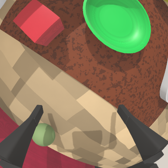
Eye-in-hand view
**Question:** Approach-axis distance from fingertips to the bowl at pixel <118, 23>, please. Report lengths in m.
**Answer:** 0.018

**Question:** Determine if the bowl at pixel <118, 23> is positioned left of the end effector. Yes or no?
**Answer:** no

